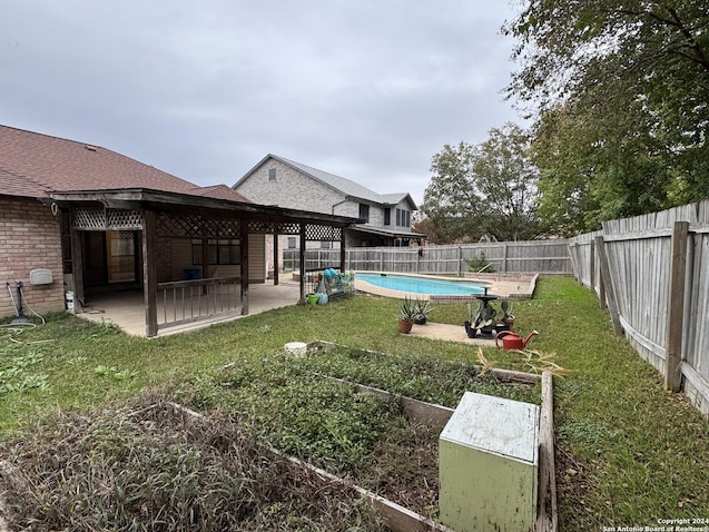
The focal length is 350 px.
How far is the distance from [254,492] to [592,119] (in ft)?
25.0

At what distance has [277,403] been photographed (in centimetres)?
301

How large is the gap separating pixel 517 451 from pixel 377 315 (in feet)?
21.1

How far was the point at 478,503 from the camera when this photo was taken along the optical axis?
1806mm

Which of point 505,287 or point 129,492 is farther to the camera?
point 505,287

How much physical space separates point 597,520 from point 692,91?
8528 millimetres

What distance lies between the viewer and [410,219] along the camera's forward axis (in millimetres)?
31912

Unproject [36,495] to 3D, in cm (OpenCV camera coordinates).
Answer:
(-181, 130, 197)

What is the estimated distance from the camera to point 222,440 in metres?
2.49

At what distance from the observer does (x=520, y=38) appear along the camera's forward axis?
20.1 ft

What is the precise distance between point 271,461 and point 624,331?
5.67m

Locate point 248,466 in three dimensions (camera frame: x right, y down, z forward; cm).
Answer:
(-69, 131, 226)

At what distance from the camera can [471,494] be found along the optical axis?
182cm

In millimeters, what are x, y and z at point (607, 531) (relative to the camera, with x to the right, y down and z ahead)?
(1387, 1456, 1910)

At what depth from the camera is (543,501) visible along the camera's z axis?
79.9 inches

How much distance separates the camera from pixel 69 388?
13.0 ft

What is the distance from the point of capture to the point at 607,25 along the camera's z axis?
18.2 feet

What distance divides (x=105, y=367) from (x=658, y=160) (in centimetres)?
1467

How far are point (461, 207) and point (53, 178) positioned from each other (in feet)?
87.7

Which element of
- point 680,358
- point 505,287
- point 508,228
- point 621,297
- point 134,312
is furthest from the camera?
point 508,228

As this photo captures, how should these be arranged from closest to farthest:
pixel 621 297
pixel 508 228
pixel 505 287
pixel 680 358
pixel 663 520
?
pixel 663 520, pixel 680 358, pixel 621 297, pixel 505 287, pixel 508 228

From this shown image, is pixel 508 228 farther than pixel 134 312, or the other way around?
pixel 508 228

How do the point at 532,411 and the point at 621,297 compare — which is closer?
the point at 532,411
